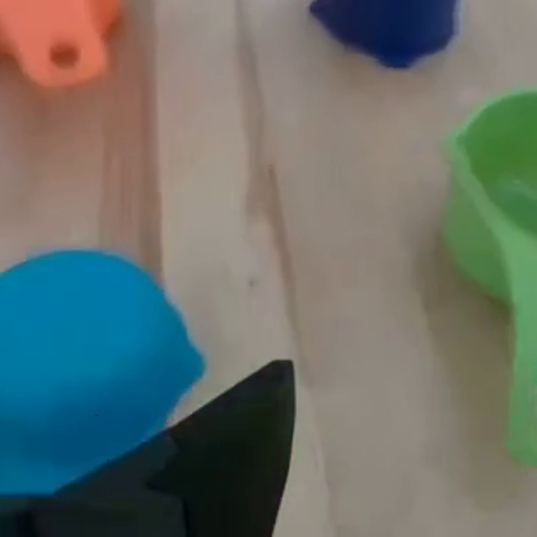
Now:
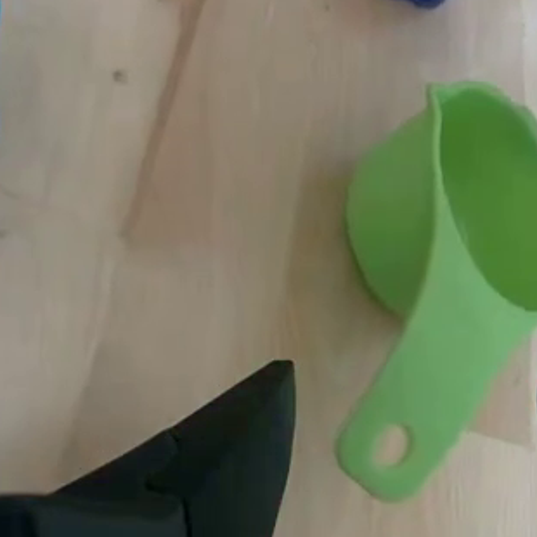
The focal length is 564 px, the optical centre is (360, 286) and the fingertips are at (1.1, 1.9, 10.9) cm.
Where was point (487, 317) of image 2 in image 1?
out of view
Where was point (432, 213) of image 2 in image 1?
[494, 237]
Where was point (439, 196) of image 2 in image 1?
[494, 222]
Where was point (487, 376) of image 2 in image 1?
out of view
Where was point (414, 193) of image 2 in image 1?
[479, 223]
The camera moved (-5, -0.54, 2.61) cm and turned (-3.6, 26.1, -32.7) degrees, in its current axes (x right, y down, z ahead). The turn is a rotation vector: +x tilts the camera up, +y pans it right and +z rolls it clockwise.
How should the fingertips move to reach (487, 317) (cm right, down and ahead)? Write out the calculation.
In image 1: out of view, so can't triangulate
Depth by eye: about 15.8 cm
Right of the camera = (x - centre x) * depth / focal length = (487 - 360) * 15.8 / 564 = 3.6 cm
Down from the camera = (y - centre y) * depth / focal length = (317 - 286) * 15.8 / 564 = 0.9 cm
Offset = (right, down, depth) - fingertips = (3.6, 0.9, 15.8) - (1.1, 1.9, 10.9) = (2.5, -1.0, 4.9) cm
Between the fingers? no
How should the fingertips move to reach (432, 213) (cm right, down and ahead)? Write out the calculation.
In image 1: (494, 237)
Lens distortion: small
Without the rotation = (494, 237) rotated by (3.6, -26.1, 32.7) degrees = (262, 211)
Shift in x = 262 - 432 = -170 px
Pixels from centre = 262 - 360 = -98 px
Depth = (focal length * move right - pixels from centre * move ahead) / shift = (564 * (-5) - (-98) * 2.61) / (-170) = (-2820 - (-255.78)) / (-170) = -2564.22 / (-170) = 15.1 cm
Right of the camera = (x - centre x) * depth / focal length = (432 - 360) * 15.1 / 564 = 1.9 cm
Down from the camera = (y - centre y) * depth / focal length = (213 - 286) * 15.1 / 564 = -2.0 cm
Offset = (right, down, depth) - fingertips = (1.9, -2.0, 15.1) - (1.1, 1.9, 10.9) = (0.8, -3.9, 4.2) cm
Between the fingers? no
